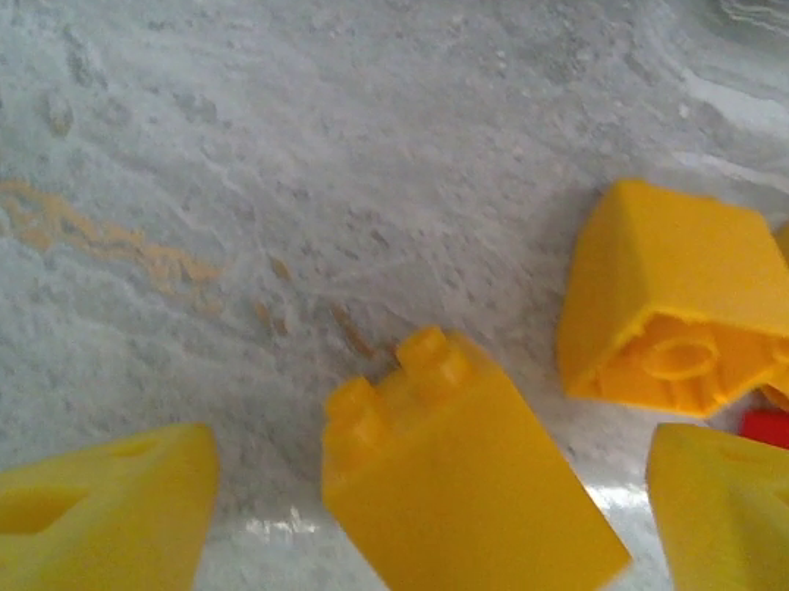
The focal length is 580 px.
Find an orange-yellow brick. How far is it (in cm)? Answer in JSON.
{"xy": [448, 481], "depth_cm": 8.3}
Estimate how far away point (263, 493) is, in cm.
10.9
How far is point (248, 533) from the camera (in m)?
0.109
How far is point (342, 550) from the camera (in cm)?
11.2
